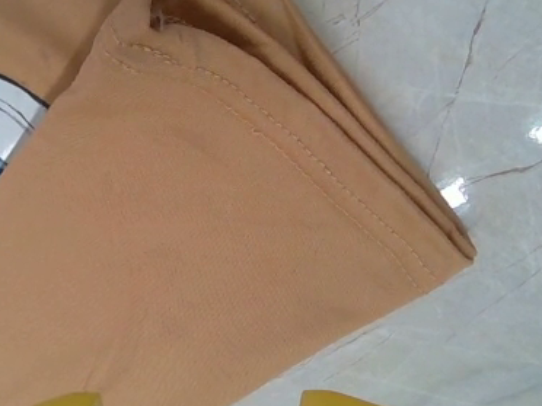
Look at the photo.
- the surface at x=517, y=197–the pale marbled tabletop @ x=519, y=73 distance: 36 mm.
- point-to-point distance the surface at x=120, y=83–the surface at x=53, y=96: 28 mm.
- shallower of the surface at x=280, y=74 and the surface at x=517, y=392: The surface at x=280, y=74.
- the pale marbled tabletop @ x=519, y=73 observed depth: 161 mm.
